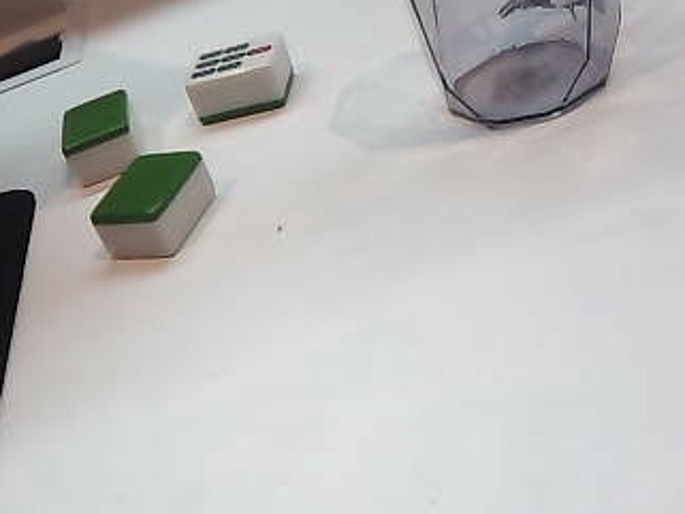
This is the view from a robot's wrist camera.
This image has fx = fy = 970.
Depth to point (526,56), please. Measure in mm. Around 362 millimeters.
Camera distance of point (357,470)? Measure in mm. The camera is 263 millimeters from point (357,470).
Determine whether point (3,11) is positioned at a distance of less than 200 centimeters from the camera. Yes.
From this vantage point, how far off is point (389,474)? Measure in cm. Roughly 25.9 centimeters.
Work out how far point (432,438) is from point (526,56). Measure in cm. Somewhere around 16.0 centimeters.
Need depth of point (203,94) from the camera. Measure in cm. Its depth is about 45.4 centimeters.
